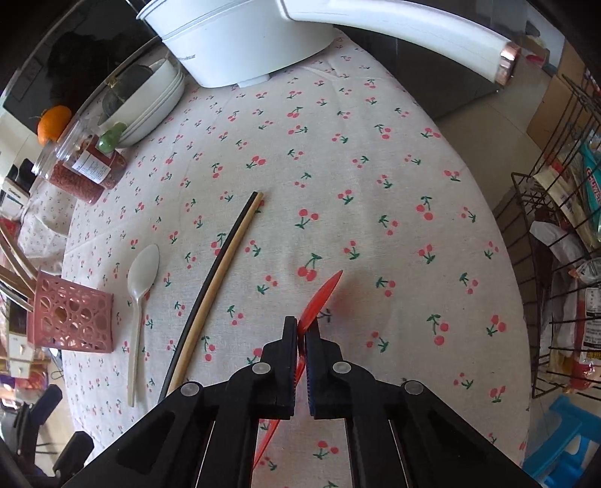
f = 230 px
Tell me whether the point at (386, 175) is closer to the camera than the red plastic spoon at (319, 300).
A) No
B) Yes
A
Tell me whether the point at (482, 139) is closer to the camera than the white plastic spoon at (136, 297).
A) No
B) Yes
A
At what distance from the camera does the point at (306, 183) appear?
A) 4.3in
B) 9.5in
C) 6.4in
C
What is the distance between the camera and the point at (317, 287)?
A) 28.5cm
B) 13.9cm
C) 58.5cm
B
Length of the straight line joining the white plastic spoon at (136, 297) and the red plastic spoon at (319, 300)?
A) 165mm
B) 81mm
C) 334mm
A
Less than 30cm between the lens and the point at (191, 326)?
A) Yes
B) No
A
